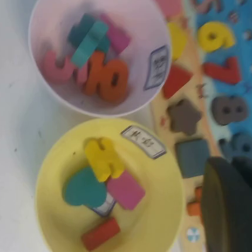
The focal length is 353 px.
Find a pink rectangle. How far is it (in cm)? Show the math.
Pixel: (126, 189)
Opposite edges: (115, 178), (138, 203)
Size in the image = sqrt((138 - 115)^2 + (203 - 178)^2) = 34 px
Real size ≈ 2.9 cm
Depth = focal length * real size / size in the image = 353 * 2.9 / 34 = 30.1 cm
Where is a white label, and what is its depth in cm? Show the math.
Pixel: (143, 140)
Opposite edges: (127, 127), (162, 155)
Size in the image = sqrt((162 - 127)^2 + (155 - 127)^2) = 45 px
Real size ≈ 3.9 cm
Depth = focal length * real size / size in the image = 353 * 3.9 / 45 = 30.6 cm
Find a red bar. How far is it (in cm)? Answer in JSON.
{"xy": [100, 235], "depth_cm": 29.4}
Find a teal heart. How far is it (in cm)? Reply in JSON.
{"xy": [83, 188], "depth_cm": 29.6}
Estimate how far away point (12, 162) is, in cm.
29.4
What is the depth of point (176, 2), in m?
0.369
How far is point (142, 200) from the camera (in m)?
0.319
